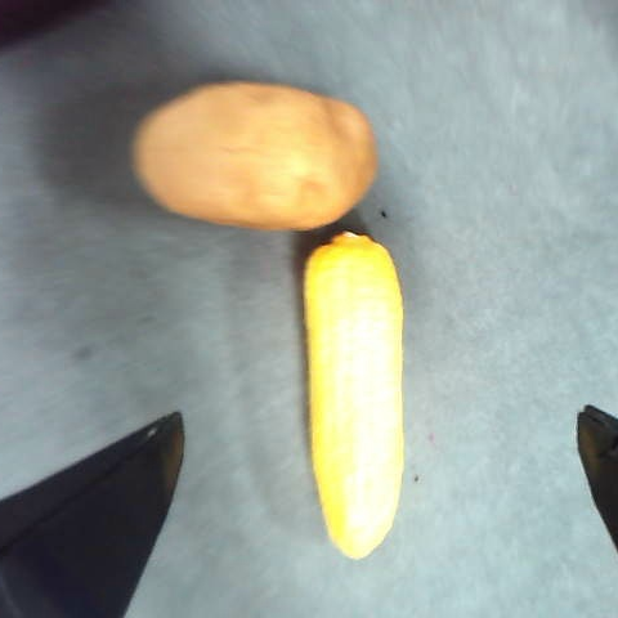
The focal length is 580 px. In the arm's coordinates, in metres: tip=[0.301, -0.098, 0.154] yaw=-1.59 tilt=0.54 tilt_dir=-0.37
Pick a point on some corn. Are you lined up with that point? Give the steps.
Corn: at (354, 388)
Spot straight below the gripper: (328, 413)
Offset right in the image ≈ 0.010 m
Offset up in the image ≈ 0.010 m
Image right, in the arm's axes = (cos(yaw), sin(yaw)) = (cos(-1.59), sin(-1.59)) = (-0.019, -1.000)
Image up, in the arm's axes = (-sin(yaw), cos(yaw)) = (1.000, -0.019)
Move = offset right * image right + offset up * image up = 0.010 * (-0.019, -1.000) + 0.010 * (1.000, -0.019) = (0.010, -0.010) m
New position = tip + move = (0.301, -0.098) + (0.010, -0.010) = (0.311, -0.108) m
Distance to move = sqrt(0.010^2 + (-0.010)^2) = 0.014 m
Lined up (within 0.02 m)? 0.014 < 0.02, so yes
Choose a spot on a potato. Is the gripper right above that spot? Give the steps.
Potato: at (255, 155)
Spot straight below the gripper: (328, 413)
Offset right in the image ≈ -0.032 m
Offset up in the image ≈ 0.097 m
Image right, in the arm's axes = (cos(yaw), sin(yaw)) = (cos(-1.59), sin(-1.59)) = (-0.019, -1.000)
Image up, in the arm's axes = (-sin(yaw), cos(yaw)) = (1.000, -0.019)
Move = offset right * image right + offset up * image up = -0.032 * (-0.019, -1.000) + 0.097 * (1.000, -0.019) = (0.098, 0.030) m
New position = tip + move = (0.301, -0.098) + (0.098, 0.030) = (0.399, -0.068) m
Distance to move = sqrt(0.098^2 + 0.030^2) = 0.102 m
Lined up (within 0.02 m)? 0.102 >= 0.02, so no
